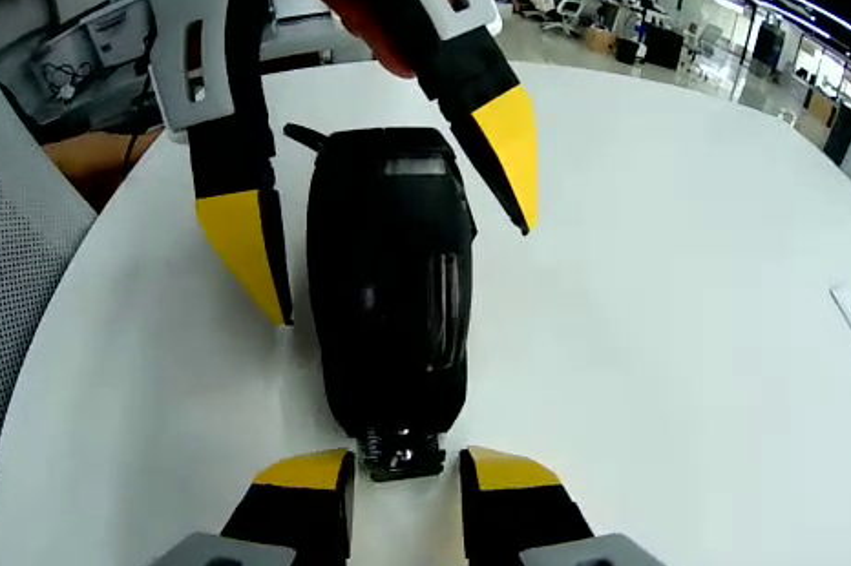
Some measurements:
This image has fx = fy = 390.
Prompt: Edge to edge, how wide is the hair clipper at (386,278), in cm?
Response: around 4.6cm

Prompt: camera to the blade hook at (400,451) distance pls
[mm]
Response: around 113mm

